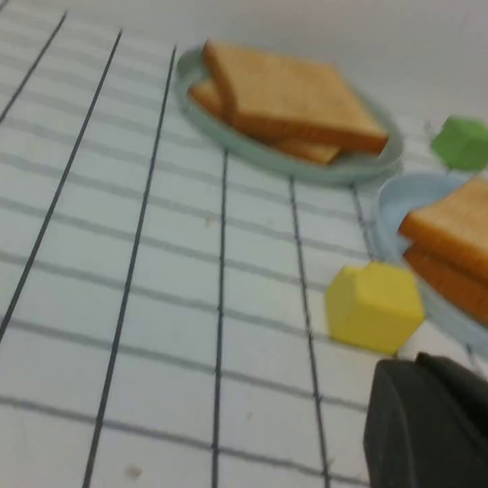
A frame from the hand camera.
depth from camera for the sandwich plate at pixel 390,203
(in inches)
16.8 in.
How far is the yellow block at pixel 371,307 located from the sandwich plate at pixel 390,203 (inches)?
6.1 in.
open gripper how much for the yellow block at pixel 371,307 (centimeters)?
5.2 cm.
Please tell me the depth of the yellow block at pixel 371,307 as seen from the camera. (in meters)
0.296 m.
